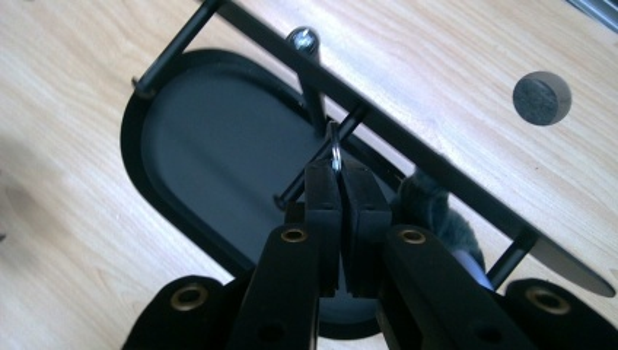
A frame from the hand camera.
Estimate the camera's range to point <525, 270>.
=> 27.1cm
What distance separates point <66, 38> from the camera?
=> 32.0cm
distance from camera to point <191, 267>?
=> 29.2cm
Roughly how far is point <50, 308> from point <191, 267> in the actual scene?
=> 14.4cm
How far off is point <198, 102> from whoever took this picture?
=> 30.1cm
Length of the straight line joining point <145, 222> and point <198, 102>?
=> 12.4cm
From this vantage point, how far off is point <37, 236>?
=> 30.6cm
